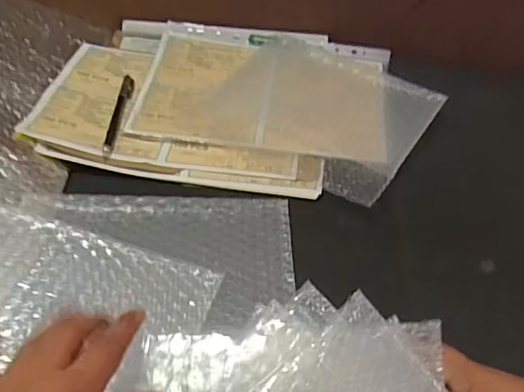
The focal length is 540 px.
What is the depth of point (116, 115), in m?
0.618
